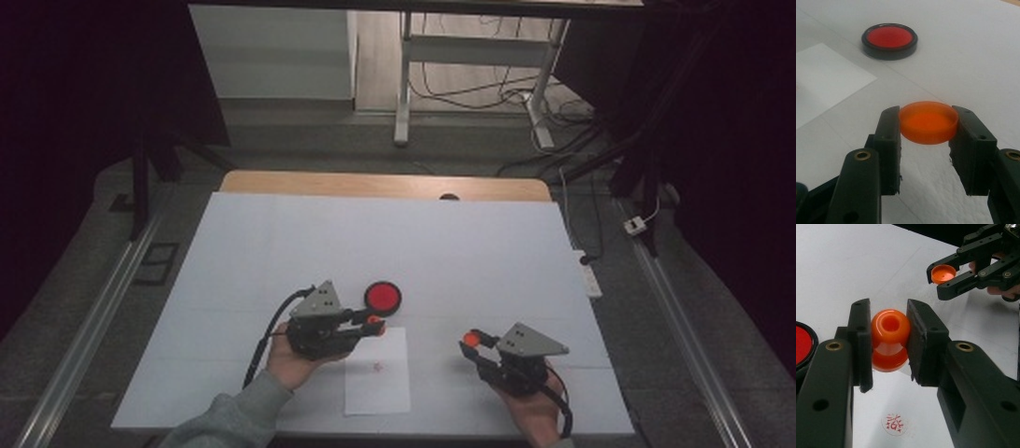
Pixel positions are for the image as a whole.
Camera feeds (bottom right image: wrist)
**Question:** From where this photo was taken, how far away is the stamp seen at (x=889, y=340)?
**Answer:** ~9.8 cm

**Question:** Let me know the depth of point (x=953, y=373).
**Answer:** ~7.4 cm

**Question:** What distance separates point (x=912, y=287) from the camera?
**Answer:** ~32.1 cm

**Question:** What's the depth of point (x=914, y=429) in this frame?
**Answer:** ~18.0 cm

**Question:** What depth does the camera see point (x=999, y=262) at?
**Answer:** ~22.9 cm

